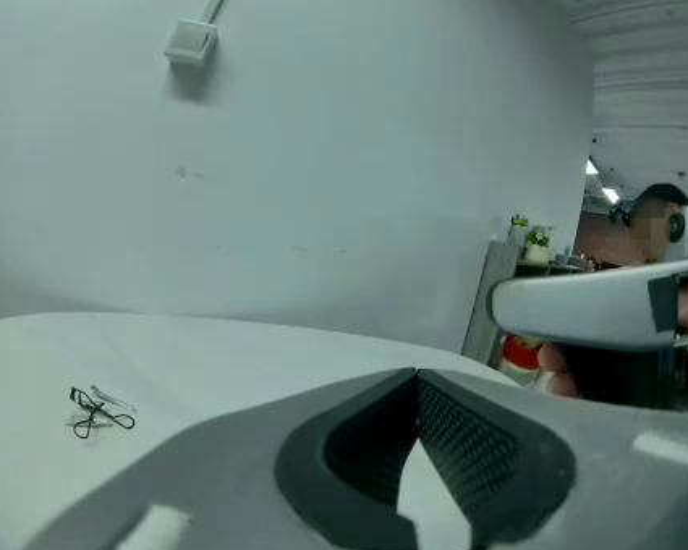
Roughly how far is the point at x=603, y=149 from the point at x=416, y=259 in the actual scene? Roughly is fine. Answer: ~325 cm
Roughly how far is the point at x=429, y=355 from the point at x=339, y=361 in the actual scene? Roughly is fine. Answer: ~22 cm
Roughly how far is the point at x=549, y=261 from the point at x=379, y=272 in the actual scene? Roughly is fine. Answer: ~81 cm
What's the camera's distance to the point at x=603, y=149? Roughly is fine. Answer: ~162 cm
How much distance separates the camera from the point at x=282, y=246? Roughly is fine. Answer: ~59 cm
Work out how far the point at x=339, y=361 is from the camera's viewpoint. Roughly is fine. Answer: ~50 cm
